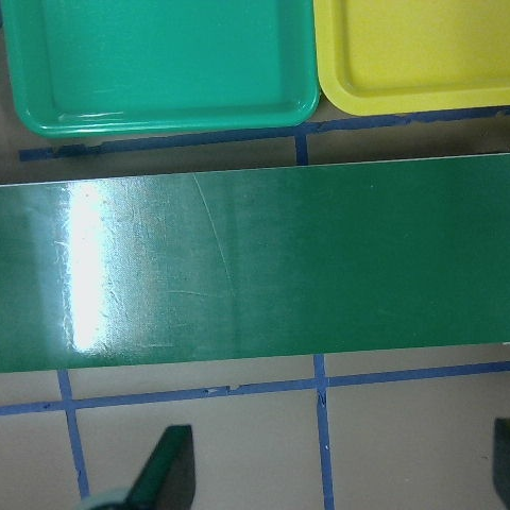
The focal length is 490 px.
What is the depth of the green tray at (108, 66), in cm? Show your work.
True span ≈ 24.9 cm
Edges: (10, 68), (315, 68)
Span in pixels = 315 - 10 = 305 px
Distance from the camera = focal length · true span / span in pixels = 490 · 24.9 / 305 = 40.0 cm
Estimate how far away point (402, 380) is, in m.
0.476
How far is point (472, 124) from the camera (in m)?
0.434
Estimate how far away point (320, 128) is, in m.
0.433
